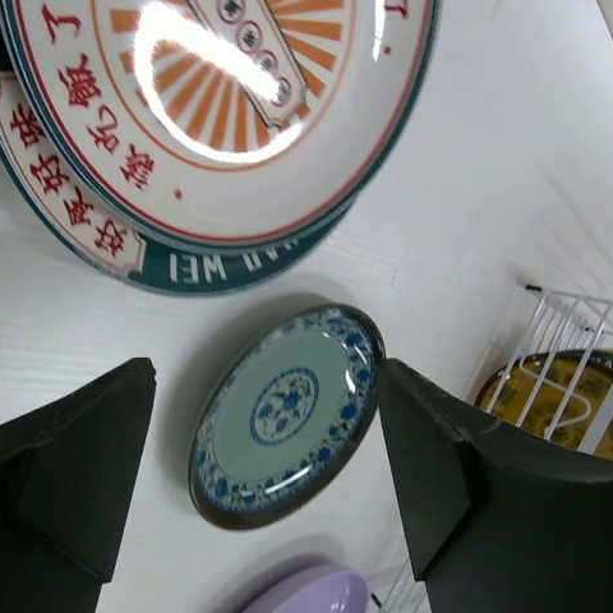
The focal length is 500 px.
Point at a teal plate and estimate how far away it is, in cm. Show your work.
Pixel: (286, 415)
Opposite edges: (215, 524), (357, 310)
Size in the image = sqrt((357 - 215)^2 + (524 - 310)^2) = 257 px
True size ≈ 14.5 cm
Depth = focal length * true size / size in the image = 500 * 14.5 / 257 = 28.2 cm
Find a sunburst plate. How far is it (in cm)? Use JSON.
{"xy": [215, 102], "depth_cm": 19.4}
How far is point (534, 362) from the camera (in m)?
0.464
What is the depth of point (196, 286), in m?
0.213
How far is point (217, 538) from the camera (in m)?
0.315
